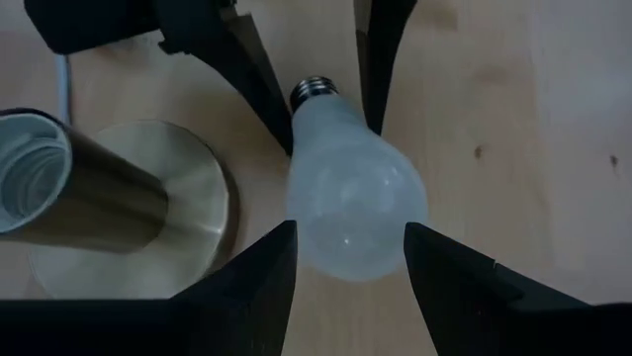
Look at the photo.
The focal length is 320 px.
Depth to the spot at pixel (485, 107), please.
(A) 36.9 centimetres
(B) 18.2 centimetres
B
what's the real distance the spot at pixel (153, 160) to the spot at pixel (84, 108)
(A) 19.0 centimetres
(B) 7.0 centimetres
(C) 11.5 centimetres
B
Quick one: depth of the spot at pixel (84, 108)?
(A) 29.3 centimetres
(B) 19.0 centimetres
B
From the camera, how far is the spot at pixel (170, 287)?
(A) 32.4 centimetres
(B) 15.5 centimetres
(C) 67.6 centimetres
B
Is the separation between the spot at pixel (153, 160) and the camera under 30 centimetres?
(A) Yes
(B) No
A
Distance of the spot at pixel (503, 218) from the lens?
(A) 34.0 centimetres
(B) 16.3 centimetres
B
From this vantage point, how far off is the spot at pixel (322, 39)?
(A) 7.0 centimetres
(B) 20.0 centimetres
(C) 4.1 centimetres
(D) 11.8 centimetres
B
the depth at the spot at pixel (27, 152)?
(A) 7.6 centimetres
(B) 5.3 centimetres
(C) 10.7 centimetres
(D) 15.1 centimetres
C
